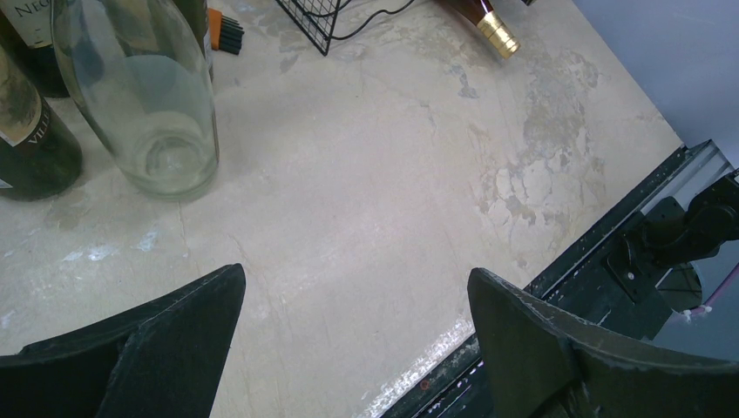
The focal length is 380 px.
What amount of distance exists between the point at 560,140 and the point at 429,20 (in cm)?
26.1

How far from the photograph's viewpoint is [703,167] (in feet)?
2.093

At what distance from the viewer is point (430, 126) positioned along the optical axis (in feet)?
1.575

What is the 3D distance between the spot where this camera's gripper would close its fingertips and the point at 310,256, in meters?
0.236

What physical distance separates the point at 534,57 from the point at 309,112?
390 millimetres

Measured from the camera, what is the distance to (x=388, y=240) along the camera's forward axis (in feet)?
1.345

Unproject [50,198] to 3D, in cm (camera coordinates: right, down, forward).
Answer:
(-27.9, -1.0, 32.0)

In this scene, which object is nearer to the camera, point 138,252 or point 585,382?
point 585,382

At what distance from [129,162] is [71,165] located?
8.7 cm

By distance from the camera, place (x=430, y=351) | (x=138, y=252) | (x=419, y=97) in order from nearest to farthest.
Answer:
(x=138, y=252), (x=430, y=351), (x=419, y=97)

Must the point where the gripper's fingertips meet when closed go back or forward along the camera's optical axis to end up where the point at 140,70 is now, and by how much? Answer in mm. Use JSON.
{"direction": "forward", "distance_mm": 55}

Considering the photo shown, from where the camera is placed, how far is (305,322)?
35.5 cm

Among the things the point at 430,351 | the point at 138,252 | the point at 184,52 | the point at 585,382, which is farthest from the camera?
the point at 430,351

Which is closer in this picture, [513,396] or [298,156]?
[513,396]

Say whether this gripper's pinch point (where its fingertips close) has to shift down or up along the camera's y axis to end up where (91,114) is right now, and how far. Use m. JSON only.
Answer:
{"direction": "up", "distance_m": 0.081}

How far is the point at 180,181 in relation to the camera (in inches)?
12.45

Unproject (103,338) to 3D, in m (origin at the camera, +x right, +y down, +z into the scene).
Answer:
(-0.055, 0.026, 0.075)

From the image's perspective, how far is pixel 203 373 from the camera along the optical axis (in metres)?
0.112

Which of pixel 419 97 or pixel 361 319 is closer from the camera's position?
pixel 361 319

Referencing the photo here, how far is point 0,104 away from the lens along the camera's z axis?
224mm

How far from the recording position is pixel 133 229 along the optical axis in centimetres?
33.3

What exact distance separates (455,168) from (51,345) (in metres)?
0.439

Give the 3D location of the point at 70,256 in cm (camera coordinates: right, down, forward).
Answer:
(-25.5, 3.9, 31.1)

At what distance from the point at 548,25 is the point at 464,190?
385 mm

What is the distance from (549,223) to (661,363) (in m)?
0.475

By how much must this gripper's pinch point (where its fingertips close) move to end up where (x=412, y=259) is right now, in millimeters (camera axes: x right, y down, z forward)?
(49, 29, 264)

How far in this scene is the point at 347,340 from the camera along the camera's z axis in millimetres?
361
